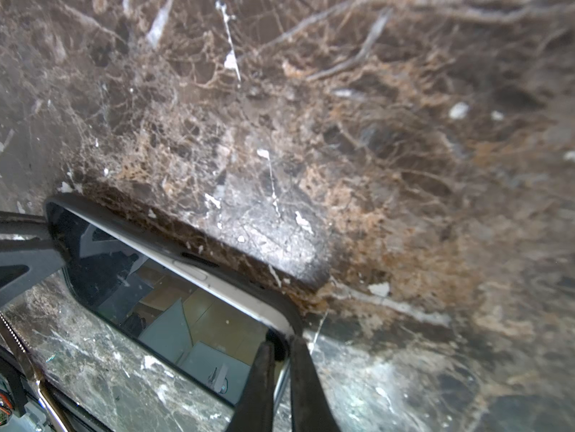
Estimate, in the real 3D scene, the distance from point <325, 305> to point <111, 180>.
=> approx. 12.2 cm
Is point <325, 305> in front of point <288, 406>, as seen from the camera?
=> yep
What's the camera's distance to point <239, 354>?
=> approx. 11.5 cm
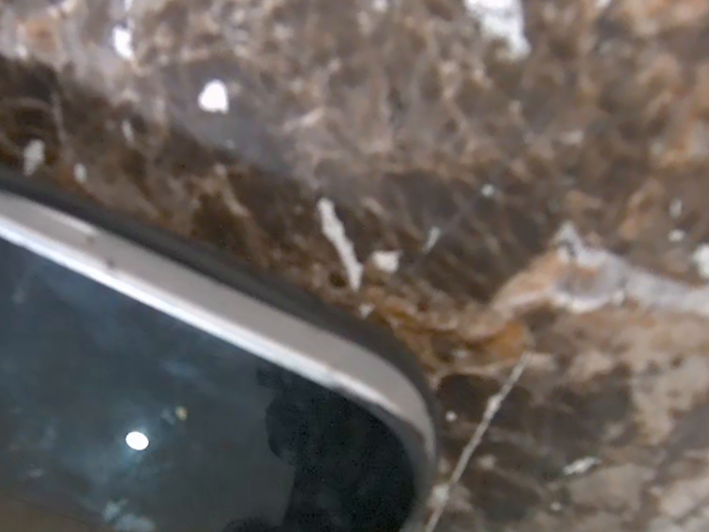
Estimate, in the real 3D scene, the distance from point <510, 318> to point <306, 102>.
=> approx. 3.3 cm
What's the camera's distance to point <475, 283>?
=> approx. 7.6 cm
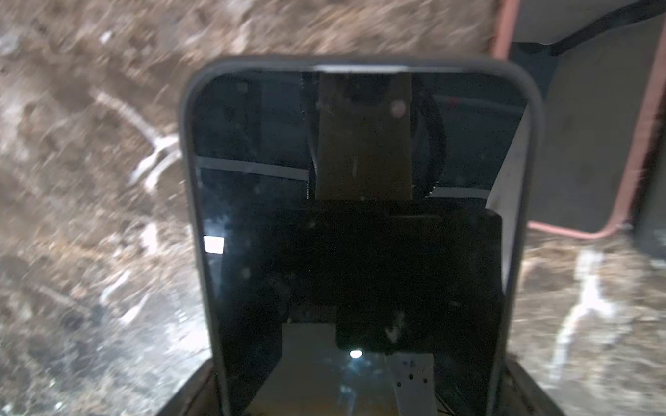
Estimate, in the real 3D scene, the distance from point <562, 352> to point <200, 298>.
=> approx. 19.8 cm
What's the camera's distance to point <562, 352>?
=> approx. 17.1 cm
